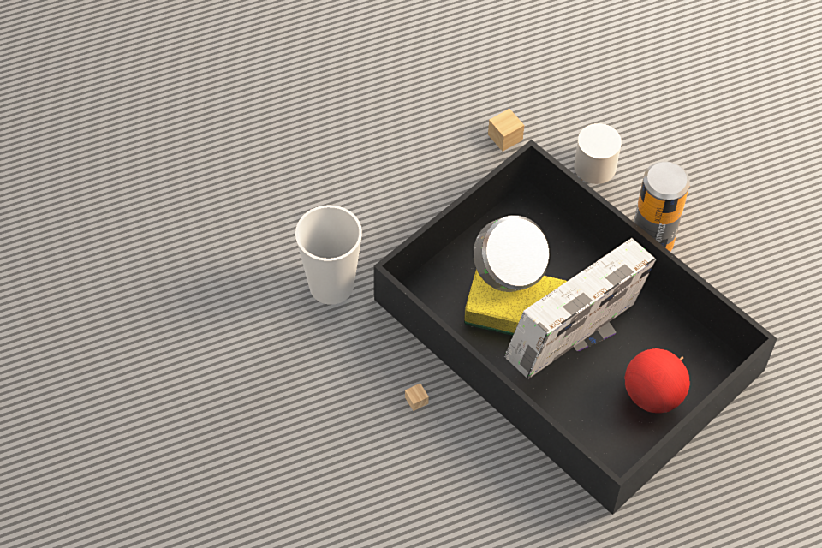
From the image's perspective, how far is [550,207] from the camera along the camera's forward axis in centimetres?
205.5

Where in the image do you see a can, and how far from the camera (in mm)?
(511,253), 1916 mm

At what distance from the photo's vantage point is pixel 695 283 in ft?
6.32

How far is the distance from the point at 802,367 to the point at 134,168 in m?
0.84

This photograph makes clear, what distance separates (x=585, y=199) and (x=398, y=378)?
12.21 inches

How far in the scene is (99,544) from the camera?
5.970 ft

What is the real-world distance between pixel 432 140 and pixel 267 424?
1.443ft

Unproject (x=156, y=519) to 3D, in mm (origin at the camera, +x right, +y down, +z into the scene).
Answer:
(-277, 267, 1836)

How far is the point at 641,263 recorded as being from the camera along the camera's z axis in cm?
190.3

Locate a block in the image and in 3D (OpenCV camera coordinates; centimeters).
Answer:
[416, 396], at (0.6, 13.9, 190.0)

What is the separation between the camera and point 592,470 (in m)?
1.81

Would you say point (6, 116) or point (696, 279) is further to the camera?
point (6, 116)

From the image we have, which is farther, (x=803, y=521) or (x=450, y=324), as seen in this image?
(x=450, y=324)

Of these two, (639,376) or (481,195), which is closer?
(639,376)

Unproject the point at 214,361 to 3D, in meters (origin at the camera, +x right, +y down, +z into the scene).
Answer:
(-0.226, 0.101, 1.940)

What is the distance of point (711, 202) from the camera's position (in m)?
2.07

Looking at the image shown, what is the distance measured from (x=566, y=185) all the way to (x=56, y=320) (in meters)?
0.62

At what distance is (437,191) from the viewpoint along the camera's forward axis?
2.07 m

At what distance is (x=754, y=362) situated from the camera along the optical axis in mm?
1873
